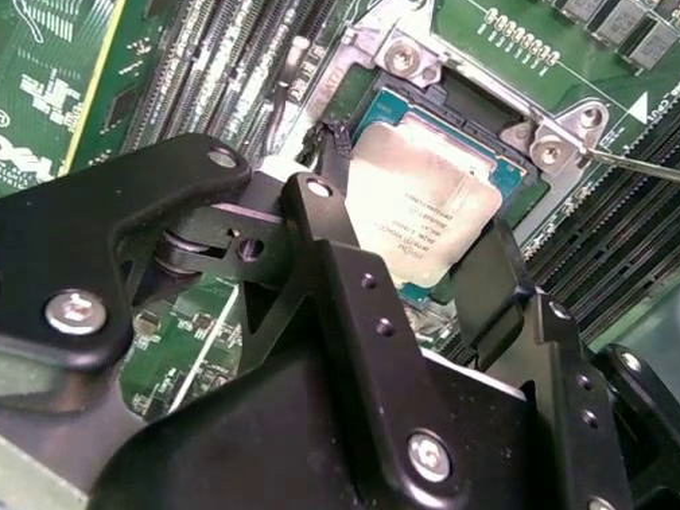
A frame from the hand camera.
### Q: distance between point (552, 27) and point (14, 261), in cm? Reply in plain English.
The Euclidean distance from point (552, 27) to point (14, 261) measures 12.4 centimetres.

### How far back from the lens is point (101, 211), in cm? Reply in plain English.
Along the camera's viewing axis, point (101, 211) is 8.1 centimetres out.

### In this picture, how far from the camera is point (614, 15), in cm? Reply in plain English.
The range from the camera to point (614, 15) is 11.8 centimetres.

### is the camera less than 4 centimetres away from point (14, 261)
No.

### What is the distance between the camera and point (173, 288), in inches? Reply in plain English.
Point (173, 288) sits 4.1 inches from the camera.

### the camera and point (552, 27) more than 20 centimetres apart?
No.

